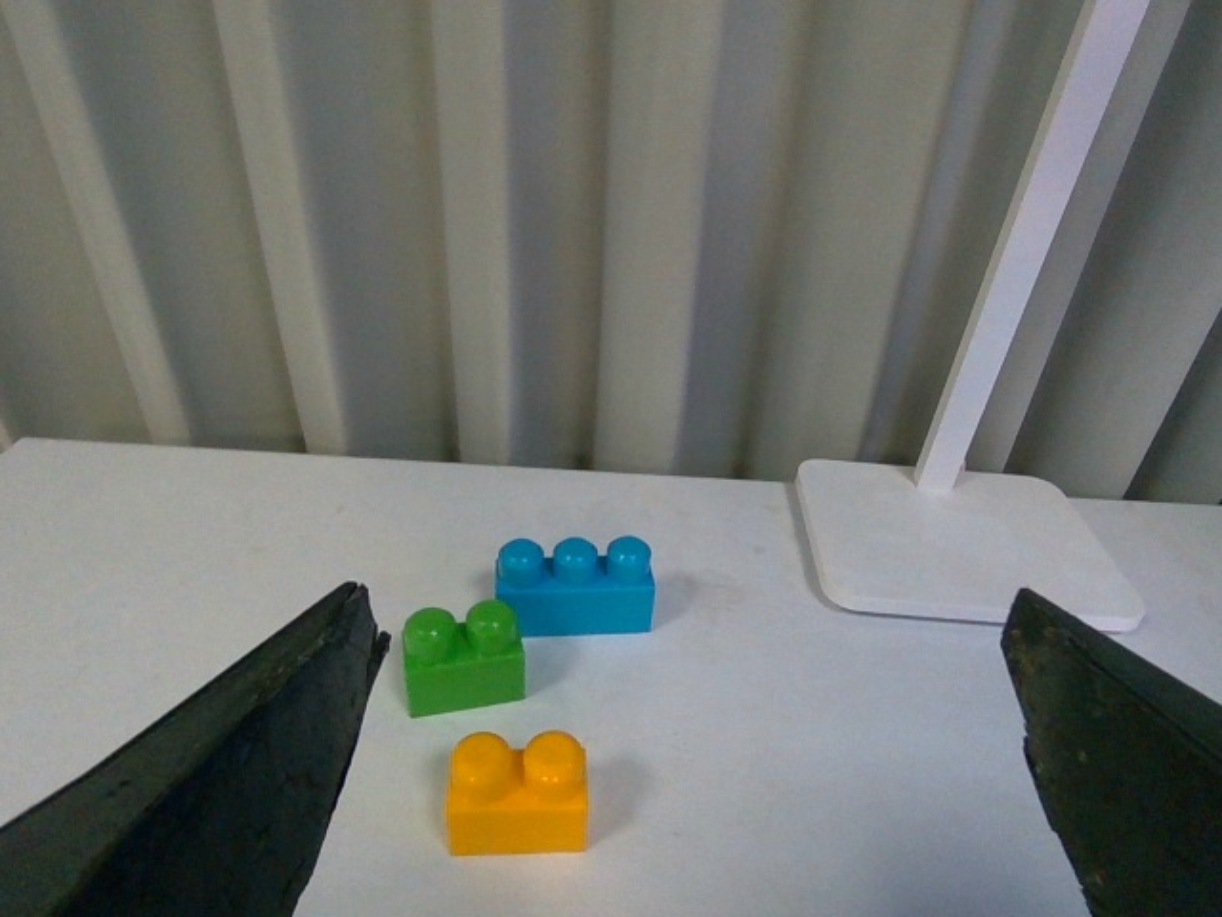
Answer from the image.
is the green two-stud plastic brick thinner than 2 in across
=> nope
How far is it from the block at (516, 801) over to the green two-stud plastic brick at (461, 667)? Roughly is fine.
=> 3 in
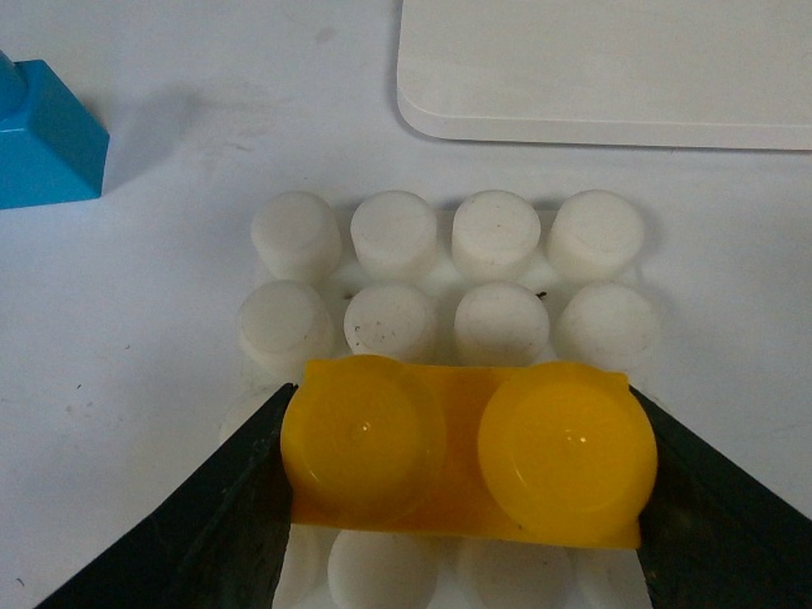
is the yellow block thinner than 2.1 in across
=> yep
